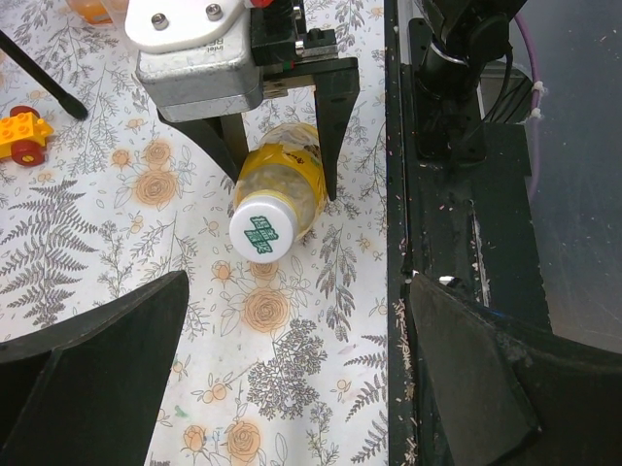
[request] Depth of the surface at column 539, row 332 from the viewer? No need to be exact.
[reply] 0.09 meters
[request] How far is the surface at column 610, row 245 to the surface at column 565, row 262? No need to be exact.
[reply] 0.05 meters
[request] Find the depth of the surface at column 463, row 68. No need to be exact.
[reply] 0.37 meters
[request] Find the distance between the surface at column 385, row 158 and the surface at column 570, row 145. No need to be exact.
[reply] 0.20 meters
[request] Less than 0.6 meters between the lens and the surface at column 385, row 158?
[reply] yes
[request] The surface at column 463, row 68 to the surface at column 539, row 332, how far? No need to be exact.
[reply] 0.35 meters
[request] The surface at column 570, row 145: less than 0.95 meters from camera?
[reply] yes
